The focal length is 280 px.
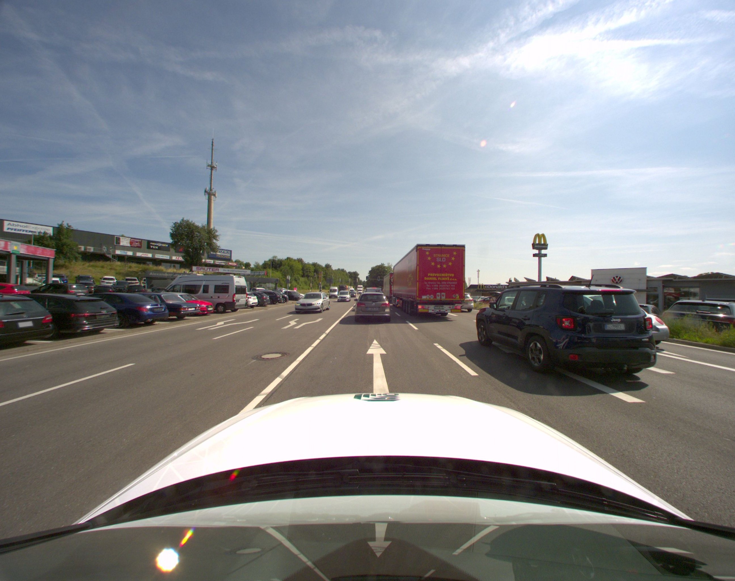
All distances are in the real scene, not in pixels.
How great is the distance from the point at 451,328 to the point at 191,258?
68.6m

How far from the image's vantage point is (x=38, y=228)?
2198 inches

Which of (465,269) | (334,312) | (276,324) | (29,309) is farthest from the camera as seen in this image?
(334,312)

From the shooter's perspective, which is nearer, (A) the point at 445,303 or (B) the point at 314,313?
(A) the point at 445,303

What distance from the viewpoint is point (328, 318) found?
602 inches

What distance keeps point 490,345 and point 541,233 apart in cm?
5554

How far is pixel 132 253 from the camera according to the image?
68.2 meters

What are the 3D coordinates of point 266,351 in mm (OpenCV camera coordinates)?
(-2685, 1557, 6993)

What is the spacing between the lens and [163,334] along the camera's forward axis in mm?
10133

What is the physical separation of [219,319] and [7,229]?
72.7 metres

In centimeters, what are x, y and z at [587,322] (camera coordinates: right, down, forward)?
(349, 53, 447)

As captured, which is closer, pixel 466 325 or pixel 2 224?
pixel 466 325

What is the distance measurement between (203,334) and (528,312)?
10350mm

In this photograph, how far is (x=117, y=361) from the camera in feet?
20.3

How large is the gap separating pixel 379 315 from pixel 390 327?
5.77ft

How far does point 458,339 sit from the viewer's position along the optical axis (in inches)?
338

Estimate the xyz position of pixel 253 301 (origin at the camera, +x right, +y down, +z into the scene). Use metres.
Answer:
(-10.70, 1.13, 24.78)

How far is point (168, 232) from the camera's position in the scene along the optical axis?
58.8 metres

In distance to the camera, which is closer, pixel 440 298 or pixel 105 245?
pixel 440 298

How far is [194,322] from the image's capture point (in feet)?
44.8

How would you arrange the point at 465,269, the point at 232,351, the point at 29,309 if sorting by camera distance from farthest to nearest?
the point at 465,269 → the point at 29,309 → the point at 232,351

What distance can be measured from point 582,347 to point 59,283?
52362 mm

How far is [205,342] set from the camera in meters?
8.29
